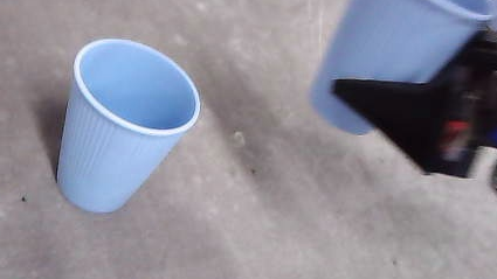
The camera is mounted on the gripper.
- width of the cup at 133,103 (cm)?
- 8 cm
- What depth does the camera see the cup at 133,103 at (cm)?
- 39 cm
